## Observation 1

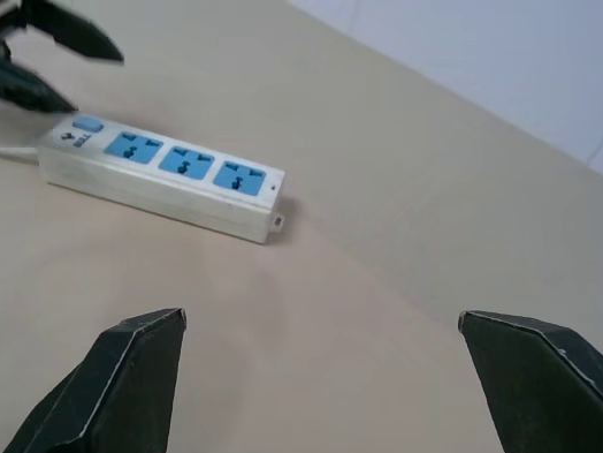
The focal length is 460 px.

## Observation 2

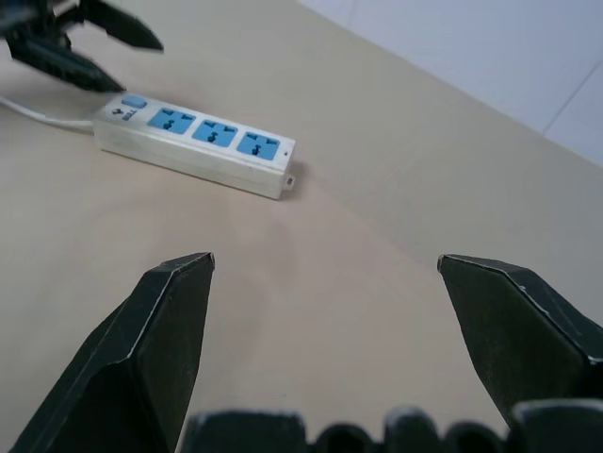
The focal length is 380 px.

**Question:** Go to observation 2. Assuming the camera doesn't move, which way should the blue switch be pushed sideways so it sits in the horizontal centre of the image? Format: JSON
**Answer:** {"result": "right"}

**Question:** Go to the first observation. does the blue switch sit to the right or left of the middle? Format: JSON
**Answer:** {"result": "left"}

